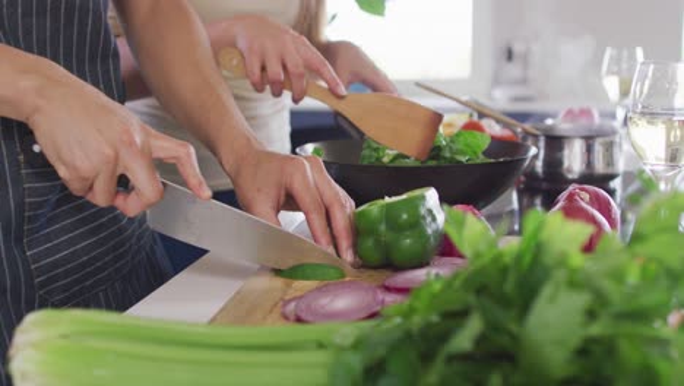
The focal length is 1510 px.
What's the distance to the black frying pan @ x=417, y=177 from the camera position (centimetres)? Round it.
Roughly 180 cm
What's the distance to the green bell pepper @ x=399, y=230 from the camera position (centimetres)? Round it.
Roughly 162 cm
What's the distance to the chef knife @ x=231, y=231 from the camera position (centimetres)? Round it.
Roughly 159 cm
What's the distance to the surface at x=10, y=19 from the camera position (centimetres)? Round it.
Roughly 170 cm
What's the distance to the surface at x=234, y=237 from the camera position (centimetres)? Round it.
Roughly 160 cm
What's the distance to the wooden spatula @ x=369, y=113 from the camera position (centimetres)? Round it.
Roughly 183 cm
